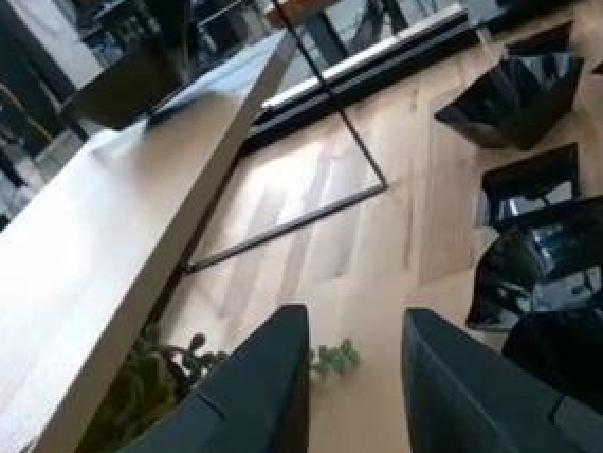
Question: the camera and pixel (460, 214) less than 69cm apart? Yes or no?
Answer: yes

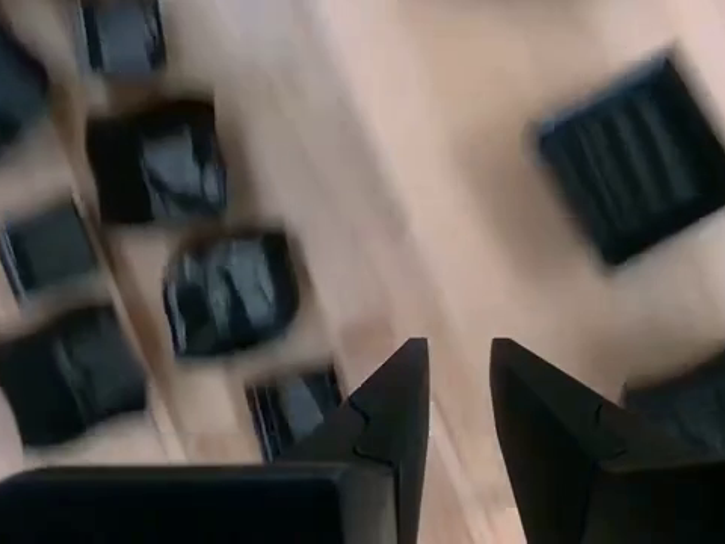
Question: the camera and pixel (215, 40) less than 50cm apart? Yes or no?
Answer: yes

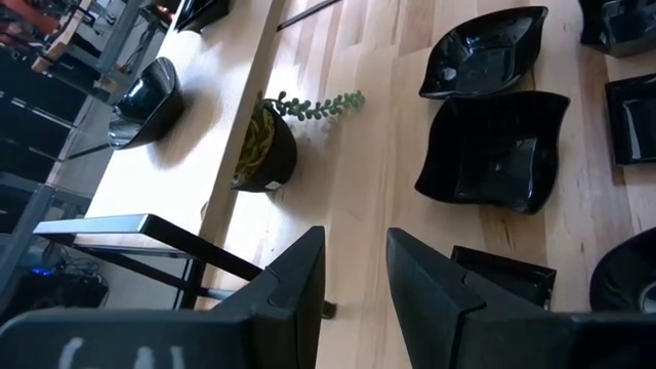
Question: the camera and pixel (35, 255) less than 500cm apart? Yes or no?
Answer: yes

